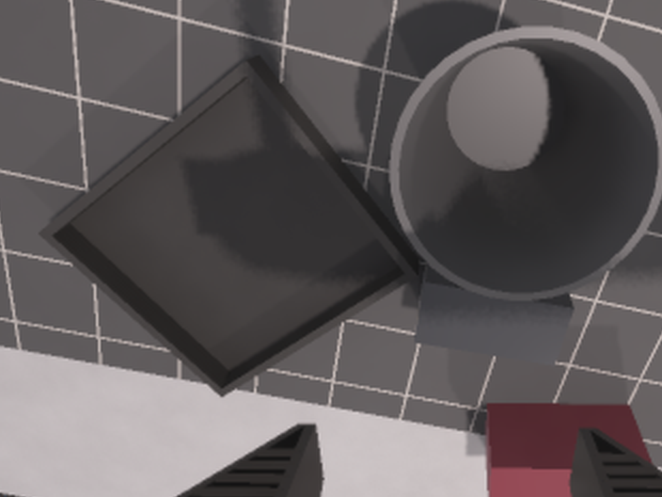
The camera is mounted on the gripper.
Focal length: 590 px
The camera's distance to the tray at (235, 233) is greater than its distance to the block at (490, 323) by 53 mm.
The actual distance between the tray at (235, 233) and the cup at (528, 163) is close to 160 mm.
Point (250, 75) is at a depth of 287 mm.
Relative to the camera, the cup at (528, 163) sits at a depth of 289 mm.
